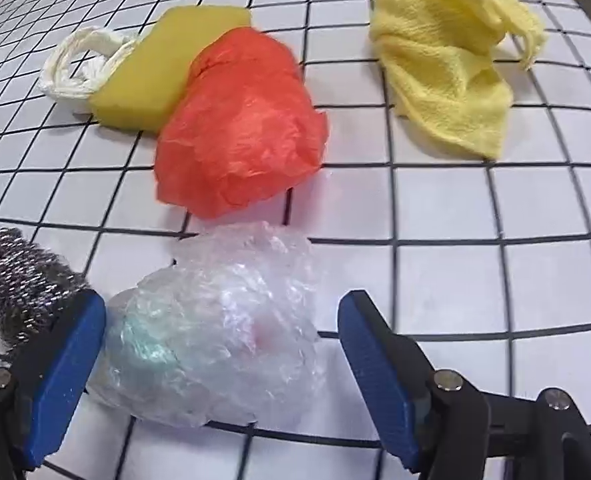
Tell me if the spot at (396, 282) is farther away than the spot at (45, 403). (yes/no)
yes
Which is closest to the camera between the spot at (400, 420) and the spot at (29, 305)? Answer in a sentence.
That would be the spot at (400, 420).
Camera distance of the spot at (265, 405), in centimeters? Tell me briefly.
Looks like 11.2 cm.
What's the depth of the spot at (218, 169) in this frame, in centimeters? Answer in a sentence.
I'd estimate 13.5 cm.
